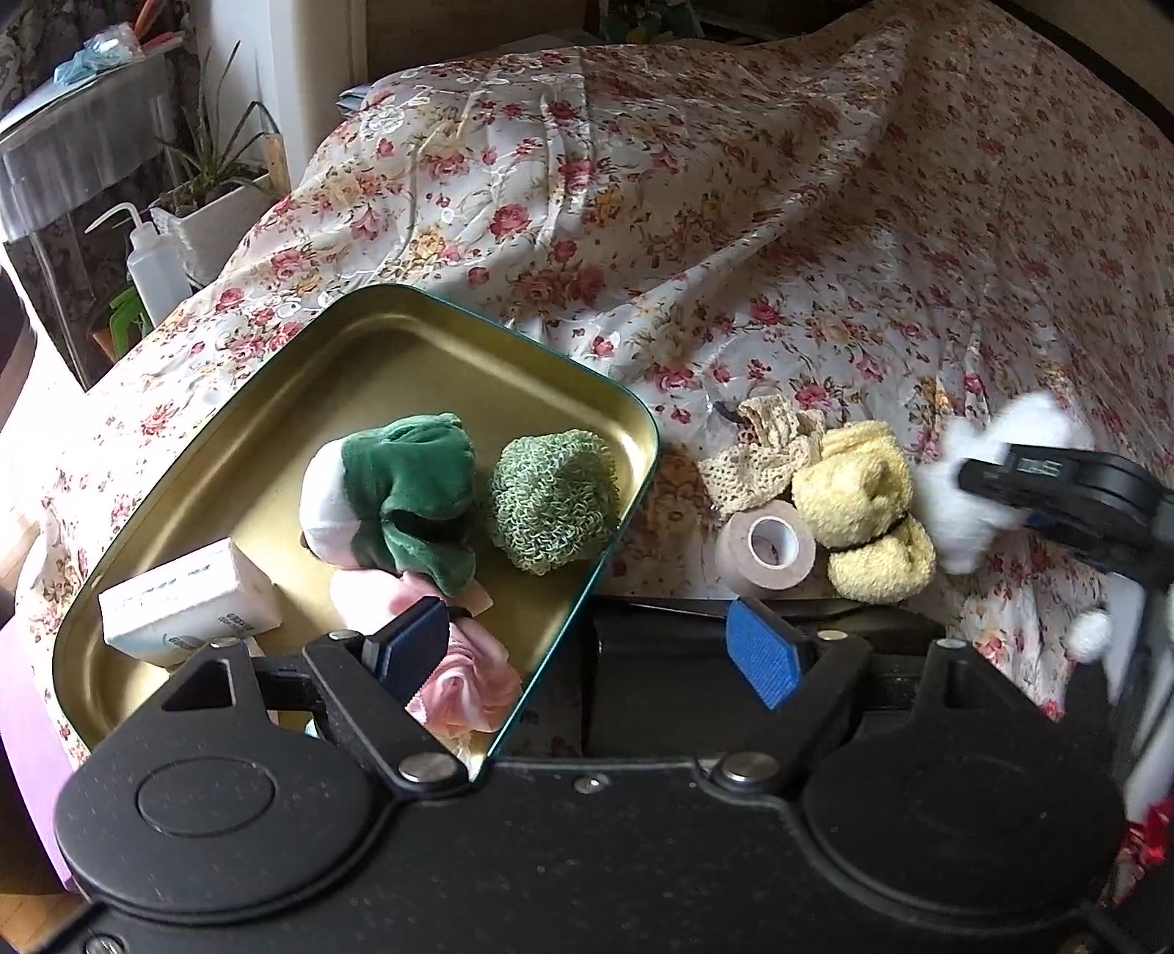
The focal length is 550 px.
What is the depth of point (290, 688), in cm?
8.4
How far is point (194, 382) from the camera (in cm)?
28.7
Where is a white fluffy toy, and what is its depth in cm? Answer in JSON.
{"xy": [960, 521], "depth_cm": 24.5}
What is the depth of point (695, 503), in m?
0.293
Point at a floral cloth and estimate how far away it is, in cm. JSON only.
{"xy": [902, 213], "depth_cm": 48.4}
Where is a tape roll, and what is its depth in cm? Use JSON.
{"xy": [764, 544], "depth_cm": 27.2}
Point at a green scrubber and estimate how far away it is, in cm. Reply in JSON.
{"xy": [552, 488], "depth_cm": 22.3}
